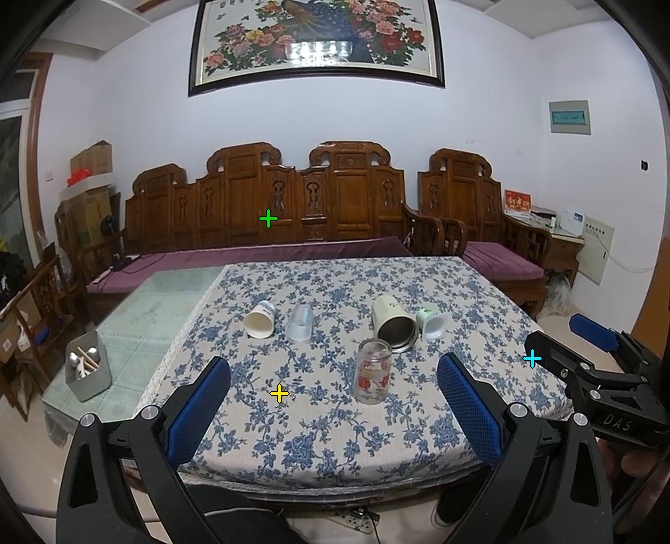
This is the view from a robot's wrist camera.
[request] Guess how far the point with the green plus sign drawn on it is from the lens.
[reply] 158.3 cm
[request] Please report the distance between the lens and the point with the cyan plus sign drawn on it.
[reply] 12.3 cm
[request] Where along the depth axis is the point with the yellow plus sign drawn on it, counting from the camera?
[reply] 42.6 cm
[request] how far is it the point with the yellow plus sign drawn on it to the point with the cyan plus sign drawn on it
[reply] 40.6 cm
